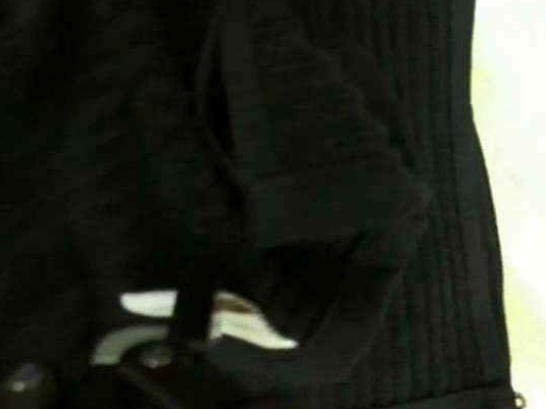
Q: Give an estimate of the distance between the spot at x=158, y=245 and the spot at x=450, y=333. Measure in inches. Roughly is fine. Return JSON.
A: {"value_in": 4}
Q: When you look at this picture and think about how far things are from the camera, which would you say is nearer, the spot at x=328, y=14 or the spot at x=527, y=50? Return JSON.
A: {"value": "spot at x=328, y=14"}
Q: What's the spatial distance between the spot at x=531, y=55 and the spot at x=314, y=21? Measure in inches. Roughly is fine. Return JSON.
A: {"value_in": 5}
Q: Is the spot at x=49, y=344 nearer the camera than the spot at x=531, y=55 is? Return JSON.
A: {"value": true}
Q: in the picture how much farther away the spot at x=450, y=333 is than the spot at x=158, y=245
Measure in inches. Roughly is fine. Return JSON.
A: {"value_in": 2}
